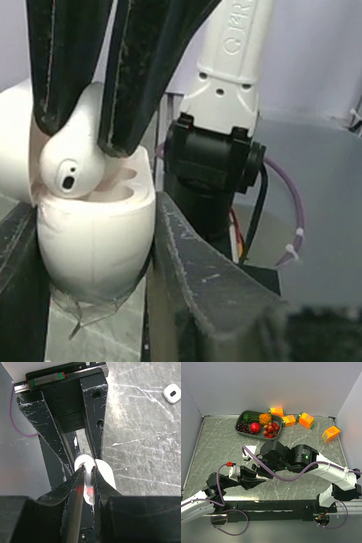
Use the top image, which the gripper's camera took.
What is the true 3D distance from the spot at pixel (192,206) to the white charging case at (93,246)?
1: 32 inches
2: 17 inches
3: 60 inches
4: 113 inches
2
What's the camera's distance to the white charging case at (93,246)?
1: 2 inches
2: 4 inches
3: 7 inches
4: 1 inch
2
Is the spot at pixel (302,290) in excess of 30 inches from the lens?
1: Yes
2: No
2
Could you estimate how far the spot at pixel (6,7) is from the camera?
1: 29 inches
2: 204 inches
3: 55 inches
4: 106 inches
1
Which is farther from the spot the photo was taken from, the spot at pixel (42,254) or the spot at pixel (268,23)?
1: the spot at pixel (42,254)
2: the spot at pixel (268,23)
2
Find the distance between the spot at pixel (192,206) and the camera.
1: 71 inches
2: 39 inches
3: 21 inches
4: 11 inches
3
please estimate depth for the spot at pixel (55,281)
Round it.
4 inches
